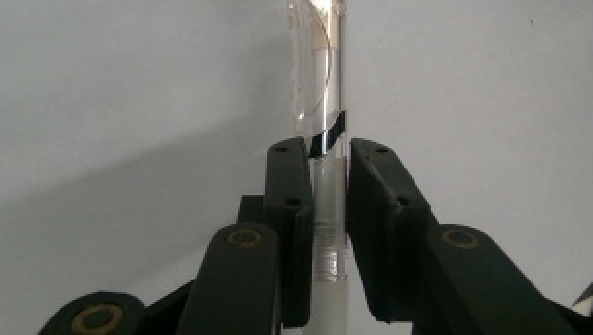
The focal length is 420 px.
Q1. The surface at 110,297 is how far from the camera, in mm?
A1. 63 millimeters

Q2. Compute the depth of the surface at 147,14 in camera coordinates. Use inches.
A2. 4.9 inches

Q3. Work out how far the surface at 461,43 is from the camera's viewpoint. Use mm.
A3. 180 millimeters

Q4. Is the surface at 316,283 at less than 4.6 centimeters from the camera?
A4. no

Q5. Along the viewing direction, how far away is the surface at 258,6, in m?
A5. 0.140 meters

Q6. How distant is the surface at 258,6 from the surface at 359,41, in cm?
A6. 4.0 centimeters

